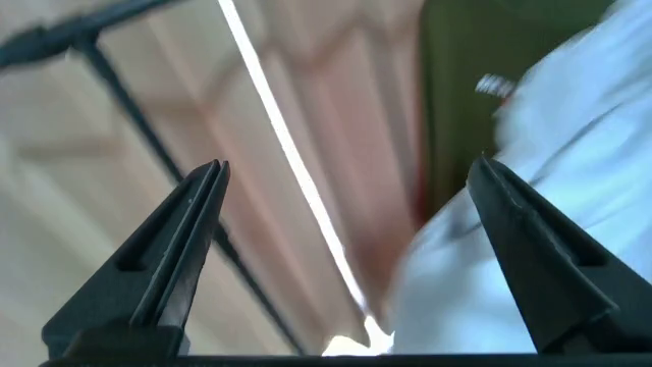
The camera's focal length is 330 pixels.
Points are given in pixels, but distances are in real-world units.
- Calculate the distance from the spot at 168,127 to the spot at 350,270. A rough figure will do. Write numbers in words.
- Fifty-four centimetres.
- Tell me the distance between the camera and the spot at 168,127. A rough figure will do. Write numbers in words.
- Fifty-five centimetres.
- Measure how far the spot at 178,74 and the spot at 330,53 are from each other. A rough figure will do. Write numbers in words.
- Twenty-six centimetres.
